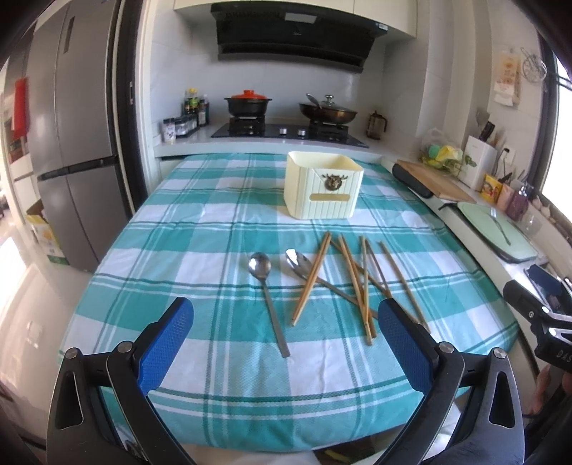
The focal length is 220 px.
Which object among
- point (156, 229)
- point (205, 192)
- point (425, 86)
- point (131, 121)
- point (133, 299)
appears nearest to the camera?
point (133, 299)

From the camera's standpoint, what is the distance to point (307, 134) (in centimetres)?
101.2

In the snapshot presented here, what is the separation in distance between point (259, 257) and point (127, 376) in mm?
308

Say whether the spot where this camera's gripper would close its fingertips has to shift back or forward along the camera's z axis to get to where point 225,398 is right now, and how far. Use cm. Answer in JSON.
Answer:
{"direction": "forward", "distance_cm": 6.1}

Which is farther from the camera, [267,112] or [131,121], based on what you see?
[267,112]

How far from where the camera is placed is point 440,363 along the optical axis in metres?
0.056

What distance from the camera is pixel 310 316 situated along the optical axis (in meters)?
0.297

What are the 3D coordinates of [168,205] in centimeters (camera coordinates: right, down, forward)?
(-29.7, -8.1, 50.8)

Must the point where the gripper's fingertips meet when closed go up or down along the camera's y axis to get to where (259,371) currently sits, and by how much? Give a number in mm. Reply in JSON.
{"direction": "down", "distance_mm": 123}

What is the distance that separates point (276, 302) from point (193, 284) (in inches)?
5.27

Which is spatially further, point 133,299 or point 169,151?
point 169,151

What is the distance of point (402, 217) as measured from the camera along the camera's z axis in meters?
0.552

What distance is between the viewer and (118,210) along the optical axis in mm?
871

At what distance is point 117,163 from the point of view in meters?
0.734

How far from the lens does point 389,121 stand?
1.133 m

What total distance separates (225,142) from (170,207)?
447 millimetres

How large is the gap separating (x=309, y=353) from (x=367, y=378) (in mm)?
83

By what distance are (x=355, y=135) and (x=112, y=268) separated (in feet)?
4.518

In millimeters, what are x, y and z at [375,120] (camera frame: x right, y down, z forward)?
(590, -753, 1199)

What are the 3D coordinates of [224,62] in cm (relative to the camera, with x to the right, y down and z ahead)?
(-37.1, -107.6, 101.6)

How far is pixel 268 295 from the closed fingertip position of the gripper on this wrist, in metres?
0.200

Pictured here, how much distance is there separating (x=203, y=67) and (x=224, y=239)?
50.18 inches

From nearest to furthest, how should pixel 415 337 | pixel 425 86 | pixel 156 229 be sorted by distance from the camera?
1. pixel 415 337
2. pixel 156 229
3. pixel 425 86

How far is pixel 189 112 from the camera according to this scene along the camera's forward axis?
104.7 cm

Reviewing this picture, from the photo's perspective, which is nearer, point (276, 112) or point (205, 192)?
point (205, 192)

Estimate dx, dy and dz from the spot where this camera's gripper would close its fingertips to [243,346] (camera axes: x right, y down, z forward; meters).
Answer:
(-0.051, 0.103, 0.119)

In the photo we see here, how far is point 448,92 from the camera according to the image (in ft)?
2.441
